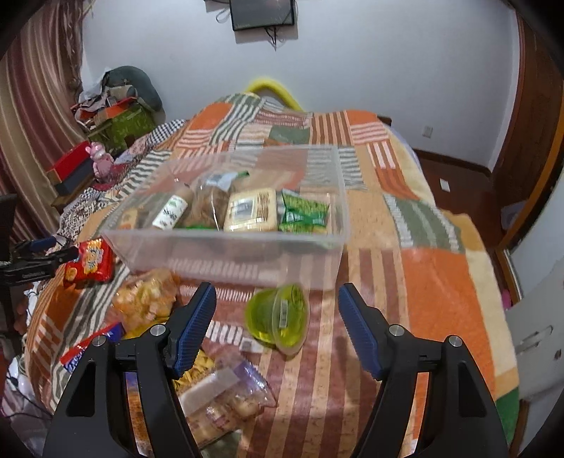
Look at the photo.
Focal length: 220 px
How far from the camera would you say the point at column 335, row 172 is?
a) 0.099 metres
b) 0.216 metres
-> b
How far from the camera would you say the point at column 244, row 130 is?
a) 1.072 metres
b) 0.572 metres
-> b
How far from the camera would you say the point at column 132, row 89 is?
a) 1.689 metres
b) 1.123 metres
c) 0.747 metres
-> b
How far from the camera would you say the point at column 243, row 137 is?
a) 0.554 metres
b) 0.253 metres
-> a
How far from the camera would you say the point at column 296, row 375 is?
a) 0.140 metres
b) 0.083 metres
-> a
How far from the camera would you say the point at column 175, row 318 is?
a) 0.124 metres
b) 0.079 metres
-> b
